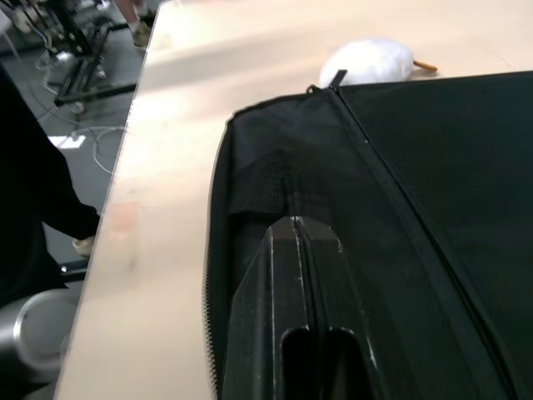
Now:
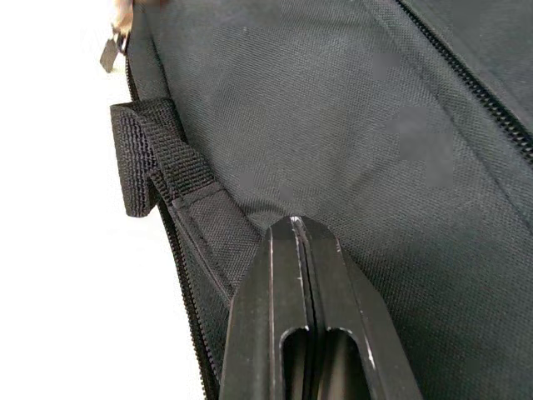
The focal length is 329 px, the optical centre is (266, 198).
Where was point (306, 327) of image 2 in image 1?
on the gripper
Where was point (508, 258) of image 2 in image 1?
out of view
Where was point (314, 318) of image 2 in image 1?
on the gripper
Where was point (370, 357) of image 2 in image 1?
on the gripper
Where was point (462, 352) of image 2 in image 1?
out of view
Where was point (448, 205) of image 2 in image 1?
out of view
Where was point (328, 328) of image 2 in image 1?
on the gripper
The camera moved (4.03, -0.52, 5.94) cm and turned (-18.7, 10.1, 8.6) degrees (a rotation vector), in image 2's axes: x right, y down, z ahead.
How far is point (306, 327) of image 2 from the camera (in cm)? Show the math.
Match in image 1: it moves with the camera, so can't triangulate
Depth ≈ 5.8 cm
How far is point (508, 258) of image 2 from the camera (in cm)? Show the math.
Match in image 1: out of view, so can't triangulate
Depth ≈ 7.6 cm
